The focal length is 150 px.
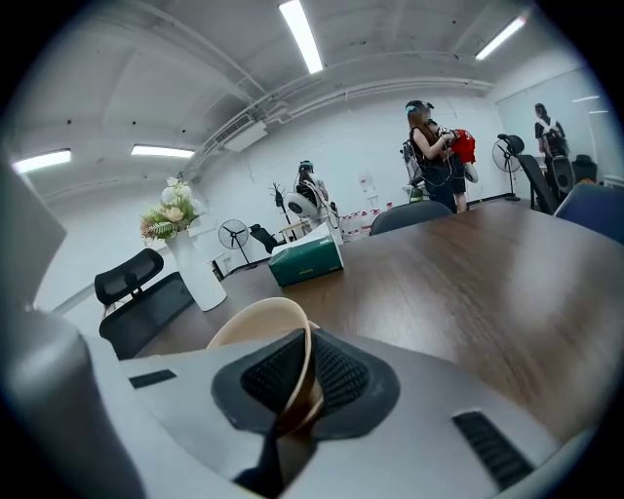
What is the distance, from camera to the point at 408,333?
12.7 cm

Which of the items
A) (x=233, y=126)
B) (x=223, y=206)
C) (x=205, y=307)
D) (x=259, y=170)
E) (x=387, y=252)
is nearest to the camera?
(x=387, y=252)

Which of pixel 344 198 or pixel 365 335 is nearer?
pixel 365 335

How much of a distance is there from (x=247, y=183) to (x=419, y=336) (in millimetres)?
3711

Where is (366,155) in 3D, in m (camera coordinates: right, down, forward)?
(0.976, -1.828, 2.308)

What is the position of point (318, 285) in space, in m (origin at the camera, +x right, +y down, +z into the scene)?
(0.011, 0.060, 0.291)

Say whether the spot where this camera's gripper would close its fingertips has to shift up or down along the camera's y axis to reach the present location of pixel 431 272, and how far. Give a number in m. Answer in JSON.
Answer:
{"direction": "up", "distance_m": 0.026}

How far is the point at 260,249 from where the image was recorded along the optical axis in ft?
11.413

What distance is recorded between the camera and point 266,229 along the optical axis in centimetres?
326.7

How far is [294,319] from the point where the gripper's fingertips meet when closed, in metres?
0.020

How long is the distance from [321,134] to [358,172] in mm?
1034

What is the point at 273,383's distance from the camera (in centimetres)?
6.8

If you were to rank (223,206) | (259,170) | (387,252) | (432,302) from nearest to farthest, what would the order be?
1. (432,302)
2. (387,252)
3. (259,170)
4. (223,206)

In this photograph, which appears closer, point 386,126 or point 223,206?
point 386,126

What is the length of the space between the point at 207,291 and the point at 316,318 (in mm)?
336

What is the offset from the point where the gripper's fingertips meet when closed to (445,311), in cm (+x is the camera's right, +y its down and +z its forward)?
(15.5, 1.0, 1.9)

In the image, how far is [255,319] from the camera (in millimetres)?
138

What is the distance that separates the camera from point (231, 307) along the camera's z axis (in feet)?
1.089

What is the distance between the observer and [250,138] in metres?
2.321

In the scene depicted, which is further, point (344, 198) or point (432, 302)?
point (344, 198)

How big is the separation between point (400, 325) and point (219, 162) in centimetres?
434.7

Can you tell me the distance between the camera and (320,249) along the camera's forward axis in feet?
0.986

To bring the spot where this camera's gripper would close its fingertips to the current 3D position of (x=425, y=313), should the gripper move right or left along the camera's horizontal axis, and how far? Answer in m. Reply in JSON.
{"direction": "right", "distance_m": 0.136}

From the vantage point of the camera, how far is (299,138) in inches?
96.65

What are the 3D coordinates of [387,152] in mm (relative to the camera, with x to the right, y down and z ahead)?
(1363, -1875, 2198)

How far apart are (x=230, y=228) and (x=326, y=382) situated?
3803mm

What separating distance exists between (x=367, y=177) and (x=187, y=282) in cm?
291.5
